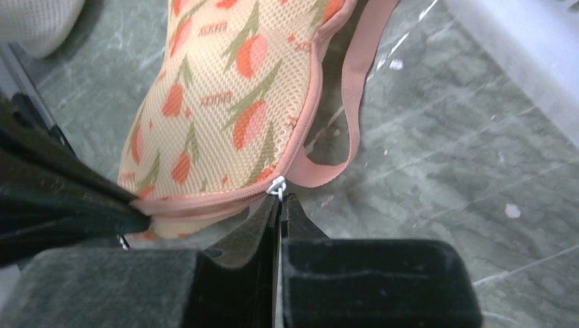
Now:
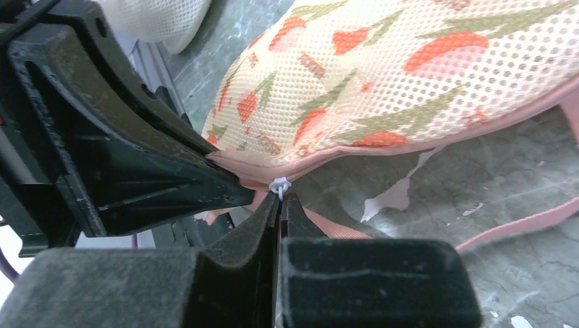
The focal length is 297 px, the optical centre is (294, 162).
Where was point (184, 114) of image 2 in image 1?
[54, 126]
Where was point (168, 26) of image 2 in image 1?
[28, 27]
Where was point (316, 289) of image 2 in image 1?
on the gripper
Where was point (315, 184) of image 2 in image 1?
hidden
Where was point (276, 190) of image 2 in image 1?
on the gripper
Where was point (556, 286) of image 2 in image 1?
hidden
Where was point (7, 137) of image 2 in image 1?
out of view
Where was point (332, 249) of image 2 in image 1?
on the gripper
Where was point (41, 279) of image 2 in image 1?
on the gripper
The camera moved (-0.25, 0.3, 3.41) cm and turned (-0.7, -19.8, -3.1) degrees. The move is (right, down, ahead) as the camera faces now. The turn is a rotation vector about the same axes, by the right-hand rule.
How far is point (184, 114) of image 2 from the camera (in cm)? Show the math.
Same point in image 1: (54, 126)
Lens distortion: small
Corrected for the turn = (54, 126) rotated by (0.7, 19.8, 3.1) degrees = (192, 121)
Disparity in x = 192 − 184 = 8 px, too small to triangulate
Estimated depth ≈ 37.1 cm
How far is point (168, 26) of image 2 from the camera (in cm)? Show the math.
Same point in image 1: (28, 27)
Lens distortion: small
Corrected for the turn = (28, 27) rotated by (0.7, 19.8, 3.1) degrees = (179, 40)
Disparity in y = 40 − 26 = 14 px
Pixels from centre = 40 − 162 = -122 px
Depth = (focal length × move down − pixels from centre × move ahead) ÷ disparity = (297 × 0.3 − (-122) × 3.41) ÷ 14 = (89.1 − (-416.02)) ÷ 14 = 505.12 ÷ 14 = 36.1 cm
